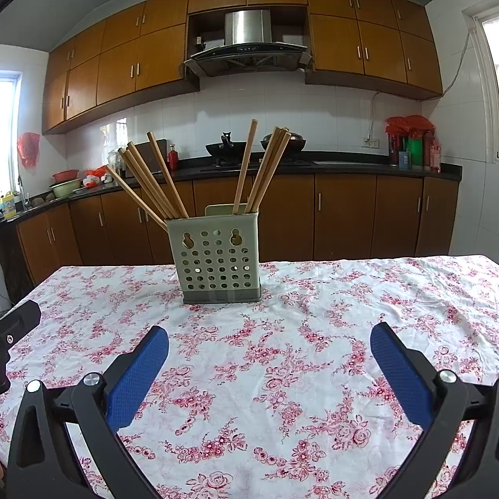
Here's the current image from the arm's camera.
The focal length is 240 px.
<question>how wide would u say the perforated grey-green plastic utensil holder at (214, 248) is
Roughly is fine.</question>
<answer>13 cm.</answer>
<question>Which has more distance from the camera: the long wooden chopstick at (273, 164) or the cloth at (271, 407)?</question>
<answer>The long wooden chopstick.</answer>
<question>Judging from the image, how far is the cloth at (271, 407) from the perforated grey-green plastic utensil holder at (214, 248)? Roughly is fine.</question>
<answer>22 cm.</answer>
